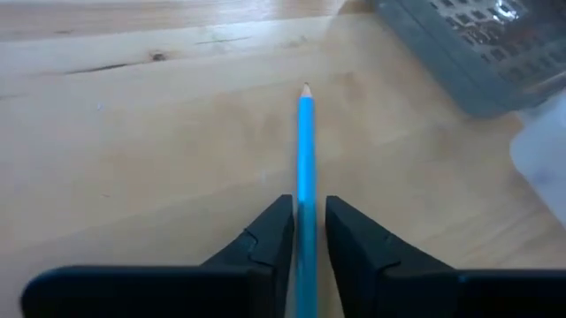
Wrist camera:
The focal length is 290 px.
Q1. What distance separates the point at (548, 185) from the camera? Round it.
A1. Its depth is about 4 inches.

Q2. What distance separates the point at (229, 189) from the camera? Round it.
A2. Its depth is about 3 inches.

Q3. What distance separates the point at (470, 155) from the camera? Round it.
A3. Its depth is about 4 inches.

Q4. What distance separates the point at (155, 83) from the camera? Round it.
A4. Its depth is about 4 inches.

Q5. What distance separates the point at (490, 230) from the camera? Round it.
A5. Its depth is about 4 inches.

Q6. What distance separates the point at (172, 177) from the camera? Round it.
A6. Its depth is about 3 inches.

